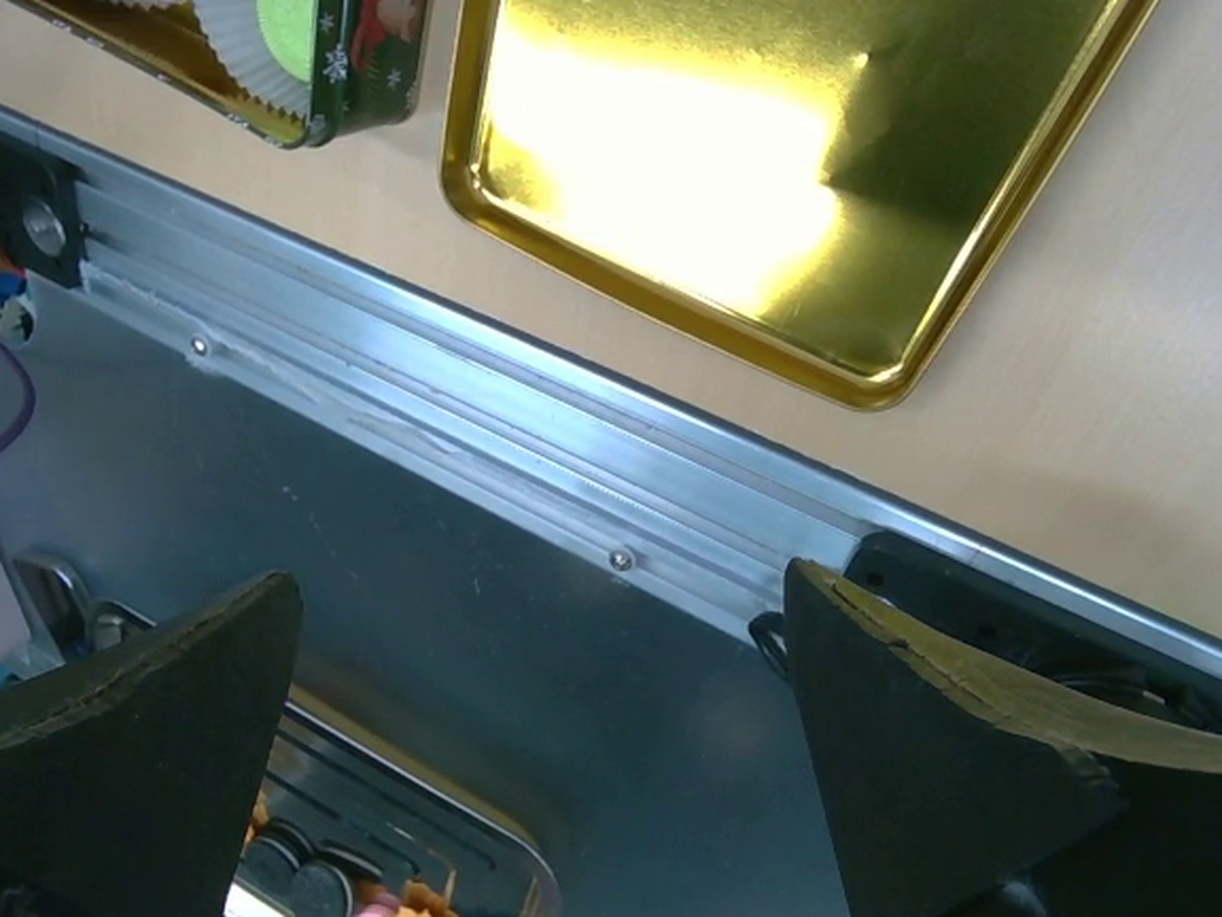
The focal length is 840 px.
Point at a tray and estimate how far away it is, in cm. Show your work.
Pixel: (788, 156)
Endpoints: (444, 183), (1040, 183)
Size in pixels = 1040 - 444 = 596 px
Real size ~ 18.9 cm
Distance from the camera = focal length * real size / size in pixels = 840 * 18.9 / 596 = 26.6 cm
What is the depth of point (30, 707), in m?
0.085
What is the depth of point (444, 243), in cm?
32.5
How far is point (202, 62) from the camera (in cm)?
30.0
